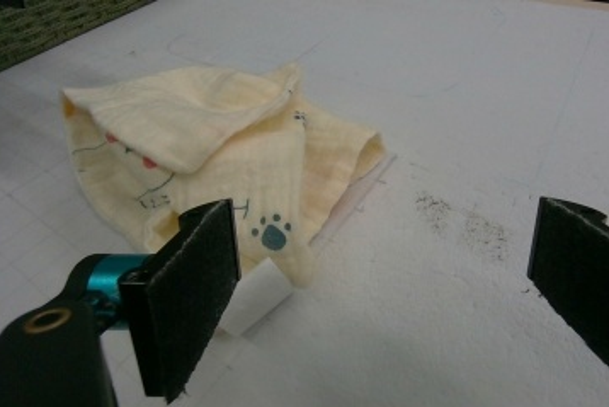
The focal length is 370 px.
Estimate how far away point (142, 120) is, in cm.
17.9
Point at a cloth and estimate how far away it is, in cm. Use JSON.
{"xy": [187, 137], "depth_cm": 16.9}
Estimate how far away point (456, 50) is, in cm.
30.1
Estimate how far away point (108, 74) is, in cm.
32.6
